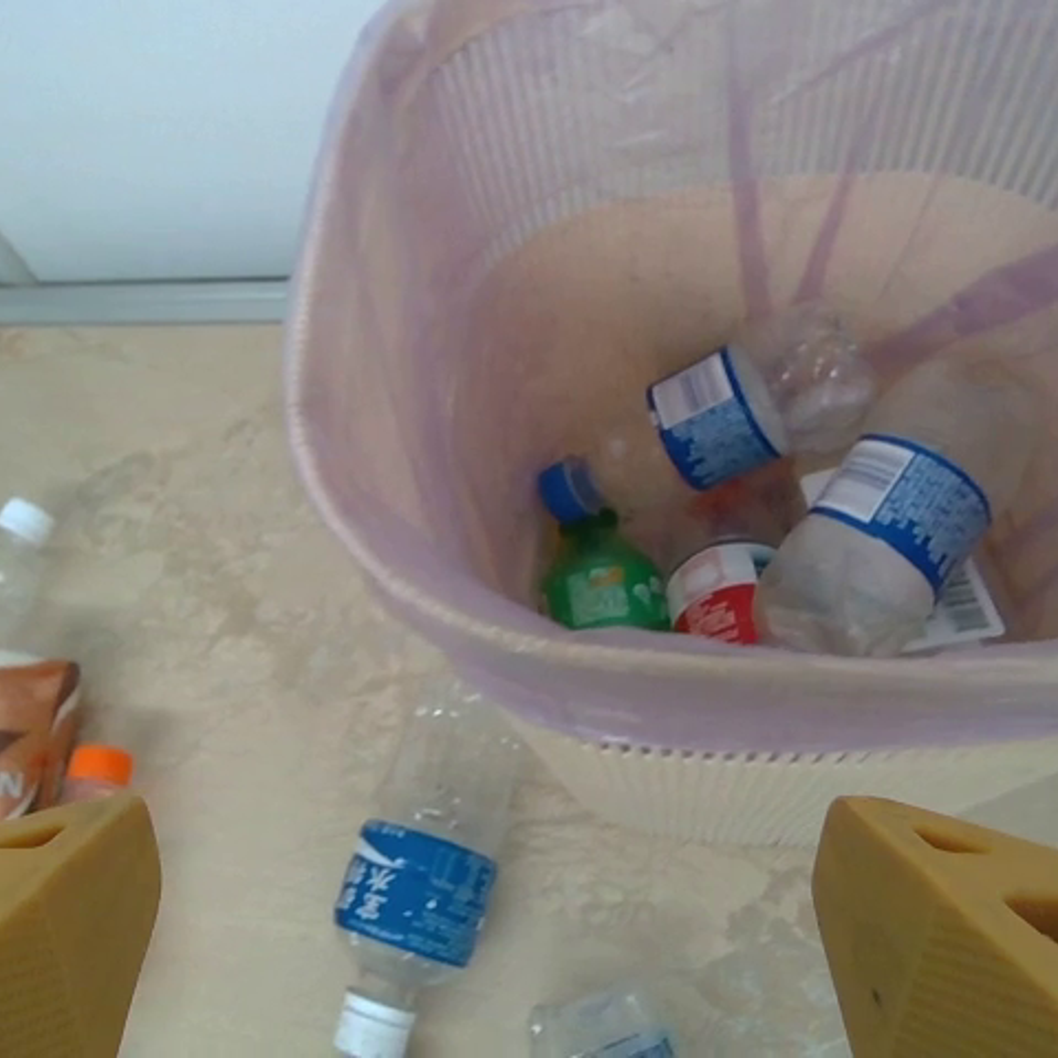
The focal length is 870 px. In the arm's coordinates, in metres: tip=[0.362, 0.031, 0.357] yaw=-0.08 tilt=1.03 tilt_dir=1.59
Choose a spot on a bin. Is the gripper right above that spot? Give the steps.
Bin: at (569, 188)
Spot straight below the gripper: (607, 996)
Gap right in the picture: about 0.011 m (as if seen from straight overhead; perspective puts the point's pixel left of the landing spot)
Gap up in the picture: about 0.266 m
Picture right, in the arm's axes = (cos(yaw), sin(yaw)) = (cos(-0.08), sin(-0.08)) = (0.997, -0.080)
Picture up, in the arm's axes = (-sin(yaw), cos(yaw)) = (0.080, 0.997)
Move = gap right * picture right + gap up * picture up = 0.011 * (0.997, -0.080) + 0.266 * (0.080, 0.997) = (0.032, 0.264) m
Goal = tip + move = (0.362, 0.031) + (0.032, 0.264) = (0.394, 0.295) m
Distance to move = sqrt(0.032^2 + 0.264^2) = 0.266 m
Lined up (within 0.02 m)? 0.266 >= 0.02, so no
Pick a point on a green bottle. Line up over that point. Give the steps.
Green bottle: at (600, 585)
Spot straight below the gripper: (607, 996)
Gap right in the picture: about 0.008 m
Gap up in the picture: about 0.171 m
Picture right, in the arm's axes = (cos(yaw), sin(yaw)) = (cos(-0.08), sin(-0.08)) = (0.997, -0.080)
Picture up, in the arm's axes = (-sin(yaw), cos(yaw)) = (0.080, 0.997)
Move = gap right * picture right + gap up * picture up = 0.008 * (0.997, -0.080) + 0.171 * (0.080, 0.997) = (0.022, 0.170) m
Goal = tip + move = (0.362, 0.031) + (0.022, 0.170) = (0.384, 0.201) m
Distance to move = sqrt(0.022^2 + 0.170^2) = 0.171 m
Already lined up (within 0.02 m)? 0.171 >= 0.02, so no
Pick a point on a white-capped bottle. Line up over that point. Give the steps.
White-capped bottle: at (419, 880)
Spot straight below the gripper: (607, 996)
Gap right in the picture: about -0.075 m
Gap up in the picture: about 0.042 m
Picture right, in the arm's axes = (cos(yaw), sin(yaw)) = (cos(-0.08), sin(-0.08)) = (0.997, -0.080)
Picture up, in the arm's axes = (-sin(yaw), cos(yaw)) = (0.080, 0.997)
Move = gap right * picture right + gap up * picture up = -0.075 * (0.997, -0.080) + 0.042 * (0.080, 0.997) = (-0.071, 0.048) m
Goal = tip + move = (0.362, 0.031) + (-0.071, 0.048) = (0.291, 0.079) m
Distance to move = sqrt((-0.071)^2 + 0.048^2) = 0.086 m
Already lined up (within 0.02 m)? 0.086 >= 0.02, so no
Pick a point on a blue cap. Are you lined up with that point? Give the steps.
Blue cap: at (569, 494)
Spot straight below the gripper: (607, 996)
Gap right in the picture: about -0.003 m
Gap up in the picture: about 0.216 m
Picture right, in the arm's axes = (cos(yaw), sin(yaw)) = (cos(-0.08), sin(-0.08)) = (0.997, -0.080)
Picture up, in the arm's axes = (-sin(yaw), cos(yaw)) = (0.080, 0.997)
Move = gap right * picture right + gap up * picture up = -0.003 * (0.997, -0.080) + 0.216 * (0.080, 0.997) = (0.014, 0.216) m
Goal = tip + move = (0.362, 0.031) + (0.014, 0.216) = (0.376, 0.247) m
Distance to move = sqrt(0.014^2 + 0.216^2) = 0.216 m
Lined up (within 0.02 m)? 0.216 >= 0.02, so no
